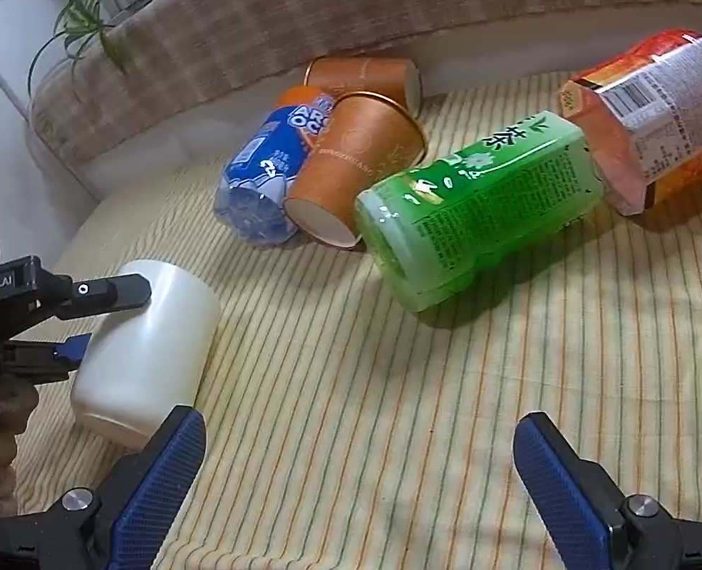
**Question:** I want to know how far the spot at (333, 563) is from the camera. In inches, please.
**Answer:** About 6.3in from the camera.

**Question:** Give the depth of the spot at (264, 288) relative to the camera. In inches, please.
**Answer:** Approximately 11.3in.

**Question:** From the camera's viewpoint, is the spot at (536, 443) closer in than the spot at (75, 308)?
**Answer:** yep

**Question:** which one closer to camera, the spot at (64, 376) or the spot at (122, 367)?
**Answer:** The spot at (122, 367) is the nearer one.

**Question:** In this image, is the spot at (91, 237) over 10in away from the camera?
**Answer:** yep

